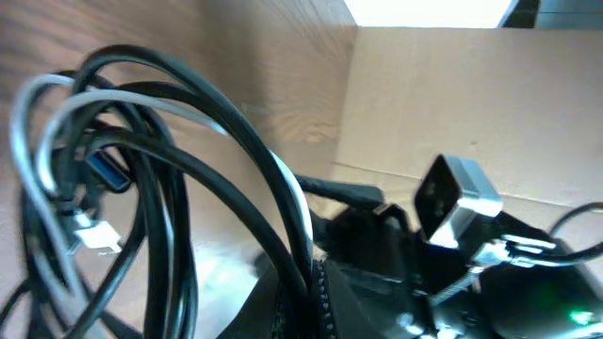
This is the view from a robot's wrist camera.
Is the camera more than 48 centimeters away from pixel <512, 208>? Yes
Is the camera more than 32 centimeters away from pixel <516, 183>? Yes
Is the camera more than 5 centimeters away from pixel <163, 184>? Yes
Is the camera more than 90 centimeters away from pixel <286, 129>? No
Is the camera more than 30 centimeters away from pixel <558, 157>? Yes
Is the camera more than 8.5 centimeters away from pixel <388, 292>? Yes
